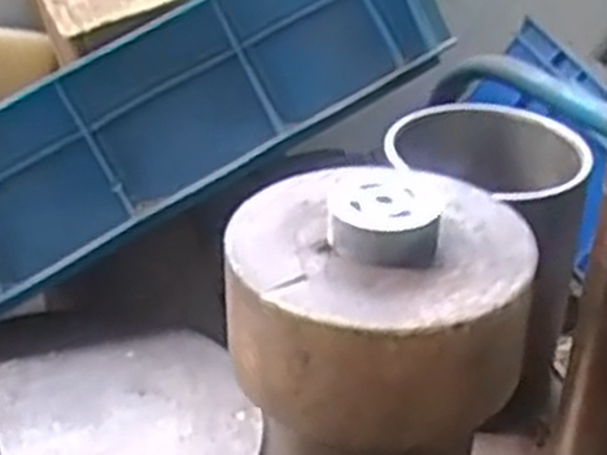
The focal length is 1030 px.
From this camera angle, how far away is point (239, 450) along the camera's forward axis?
0.64 meters

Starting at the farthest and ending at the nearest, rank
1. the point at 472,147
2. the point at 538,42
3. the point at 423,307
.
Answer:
the point at 538,42, the point at 472,147, the point at 423,307

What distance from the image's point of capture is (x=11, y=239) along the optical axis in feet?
2.36

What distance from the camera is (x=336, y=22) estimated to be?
0.77 meters

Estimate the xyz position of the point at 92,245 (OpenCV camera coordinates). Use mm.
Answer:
(-148, 14, 745)

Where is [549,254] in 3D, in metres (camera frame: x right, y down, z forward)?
(0.171, 0.019, 0.707)

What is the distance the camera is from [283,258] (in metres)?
0.48

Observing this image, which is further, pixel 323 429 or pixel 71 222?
pixel 71 222

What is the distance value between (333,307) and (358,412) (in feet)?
0.17

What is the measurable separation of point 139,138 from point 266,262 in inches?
11.54

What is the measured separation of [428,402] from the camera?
1.506 feet

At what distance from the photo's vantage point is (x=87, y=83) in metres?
0.73

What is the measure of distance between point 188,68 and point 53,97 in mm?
94

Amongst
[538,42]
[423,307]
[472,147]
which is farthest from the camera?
[538,42]

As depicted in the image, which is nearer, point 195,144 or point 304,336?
point 304,336

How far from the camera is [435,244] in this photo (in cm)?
48.3

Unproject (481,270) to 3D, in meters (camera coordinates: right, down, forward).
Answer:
(0.083, 0.020, 0.473)

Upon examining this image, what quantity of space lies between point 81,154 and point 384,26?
0.781ft

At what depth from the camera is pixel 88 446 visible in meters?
0.65

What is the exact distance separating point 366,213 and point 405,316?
0.07 meters

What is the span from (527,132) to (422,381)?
0.963 feet

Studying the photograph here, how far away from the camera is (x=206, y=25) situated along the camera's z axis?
742mm

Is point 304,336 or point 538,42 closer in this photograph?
point 304,336
